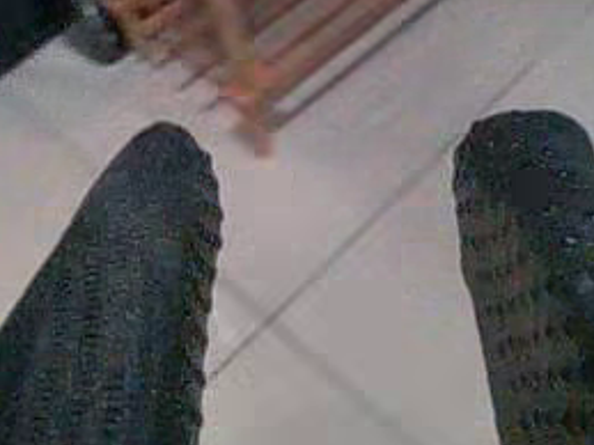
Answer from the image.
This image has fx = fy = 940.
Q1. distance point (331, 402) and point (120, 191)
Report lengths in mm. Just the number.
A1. 702

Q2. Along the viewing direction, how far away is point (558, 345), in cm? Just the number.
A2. 7.1

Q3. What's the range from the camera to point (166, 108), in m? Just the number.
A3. 0.924

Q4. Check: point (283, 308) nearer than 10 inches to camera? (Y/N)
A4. N

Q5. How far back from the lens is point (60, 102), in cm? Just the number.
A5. 94.2

